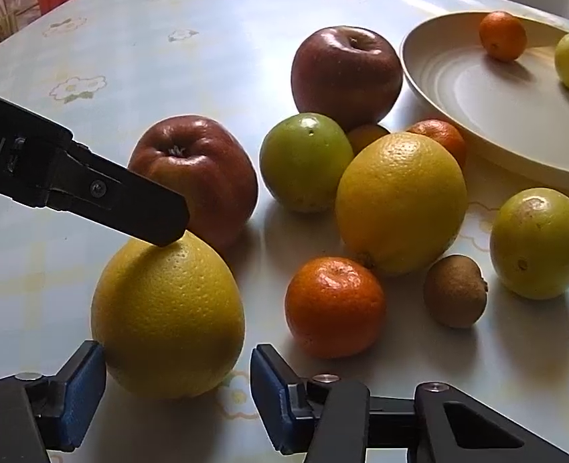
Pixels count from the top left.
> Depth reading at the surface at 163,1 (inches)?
18.3 inches.
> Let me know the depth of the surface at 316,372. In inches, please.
7.5 inches.
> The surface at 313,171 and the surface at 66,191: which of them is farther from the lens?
The surface at 313,171.
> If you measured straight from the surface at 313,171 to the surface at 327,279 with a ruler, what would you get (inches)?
2.4 inches.
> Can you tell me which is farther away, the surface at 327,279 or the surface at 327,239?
The surface at 327,239.
